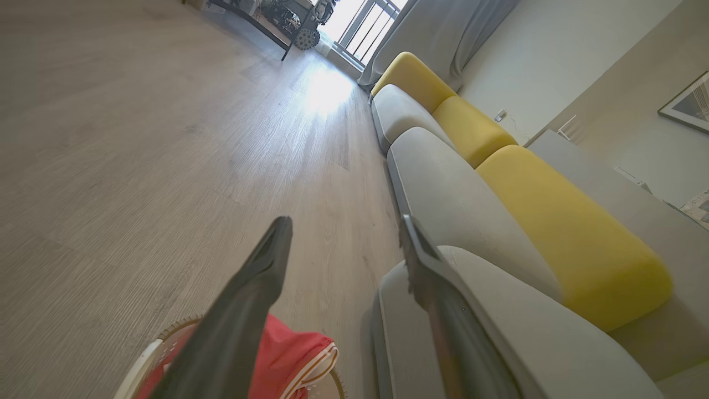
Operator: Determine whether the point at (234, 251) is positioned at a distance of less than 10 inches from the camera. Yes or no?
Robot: no
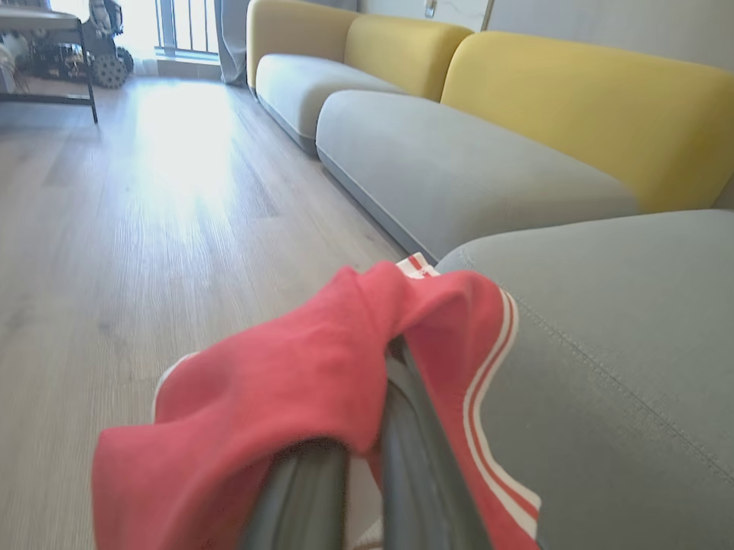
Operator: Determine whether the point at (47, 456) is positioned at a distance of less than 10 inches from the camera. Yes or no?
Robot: no
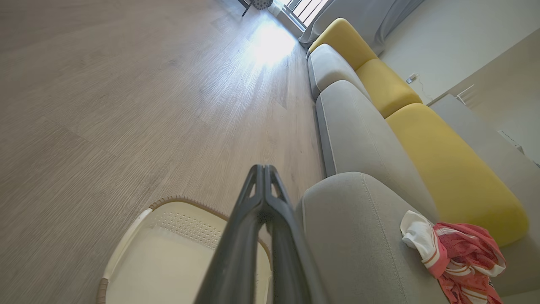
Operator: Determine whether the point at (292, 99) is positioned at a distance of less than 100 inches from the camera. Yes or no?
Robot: yes
